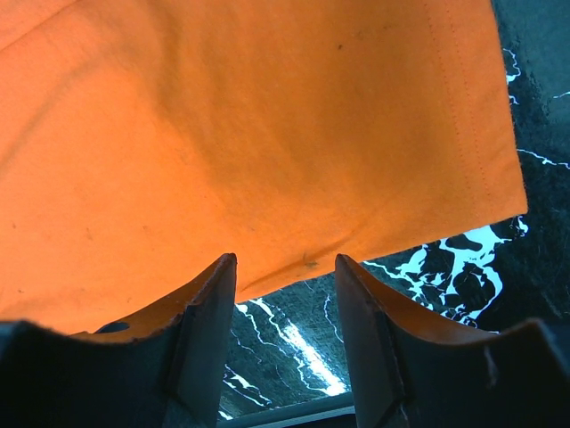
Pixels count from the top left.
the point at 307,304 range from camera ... 21.8 cm
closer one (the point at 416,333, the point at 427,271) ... The point at 416,333
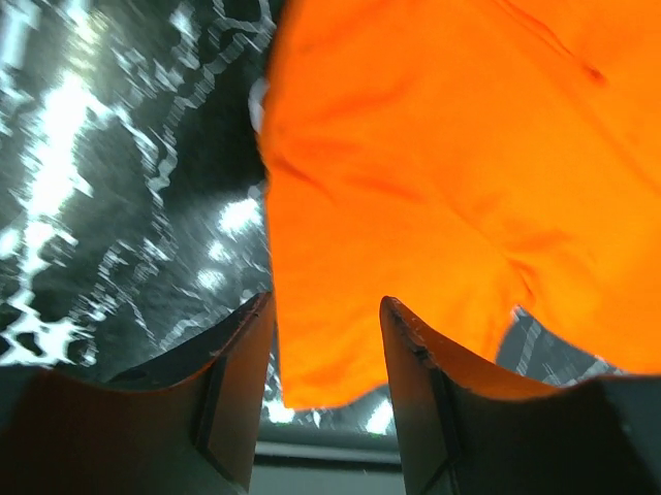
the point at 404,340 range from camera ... 10.2 cm
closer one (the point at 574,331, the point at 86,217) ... The point at 86,217
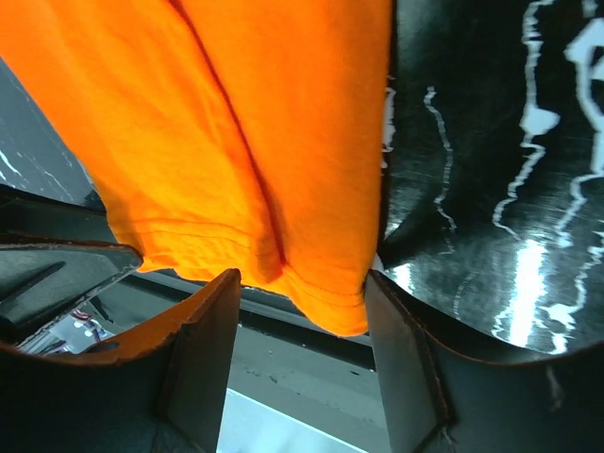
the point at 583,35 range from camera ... 7.7 cm
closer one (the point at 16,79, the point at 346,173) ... The point at 346,173
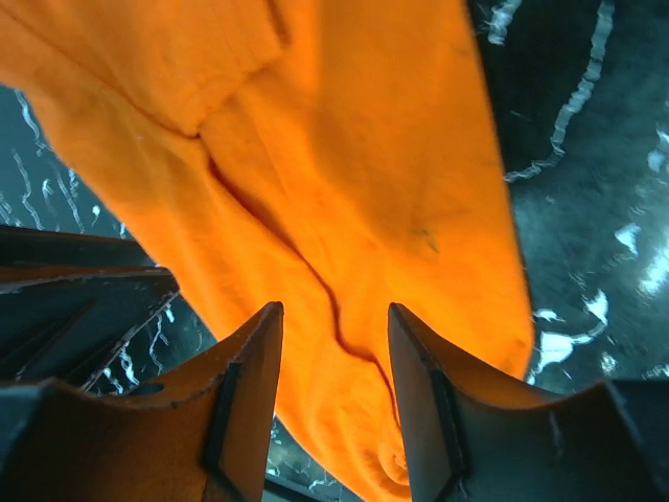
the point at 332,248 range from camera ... 19.5 cm
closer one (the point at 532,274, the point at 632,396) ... The point at 632,396
